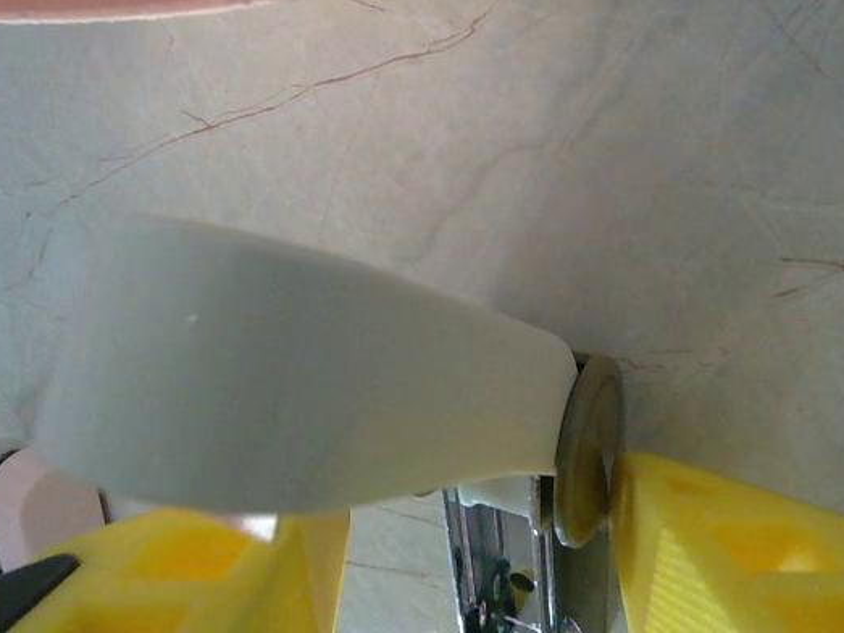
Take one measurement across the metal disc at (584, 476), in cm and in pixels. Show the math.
Real size ≈ 2.5 cm
Edges: (573, 548), (604, 356)
Apparent size = √((604 - 573)² + (548 - 356)²) = 194 px
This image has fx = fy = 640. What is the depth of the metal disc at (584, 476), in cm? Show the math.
Distance = focal length × real size / apparent size = 640 × 2.5 / 194 = 8.2 cm
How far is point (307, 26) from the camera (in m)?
0.105
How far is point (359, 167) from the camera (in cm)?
10.9
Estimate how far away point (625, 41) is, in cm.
8.2
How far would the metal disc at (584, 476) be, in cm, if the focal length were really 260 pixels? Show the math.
Distance = focal length × real size / apparent size = 260 × 2.5 / 194 = 3.4 cm
